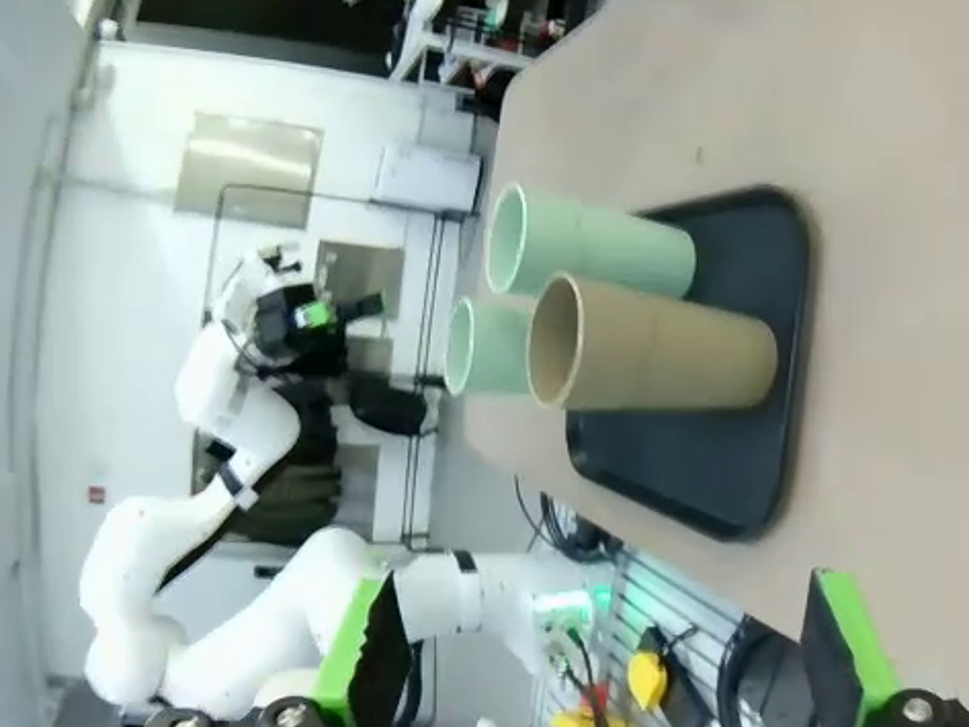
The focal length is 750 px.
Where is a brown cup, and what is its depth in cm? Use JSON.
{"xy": [611, 349], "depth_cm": 44.0}
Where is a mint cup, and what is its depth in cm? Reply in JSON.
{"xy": [537, 236], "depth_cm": 53.1}
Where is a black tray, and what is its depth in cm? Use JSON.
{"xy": [701, 467], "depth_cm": 58.0}
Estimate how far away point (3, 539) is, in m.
3.047
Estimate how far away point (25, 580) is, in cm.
338.0
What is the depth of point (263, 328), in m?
0.846
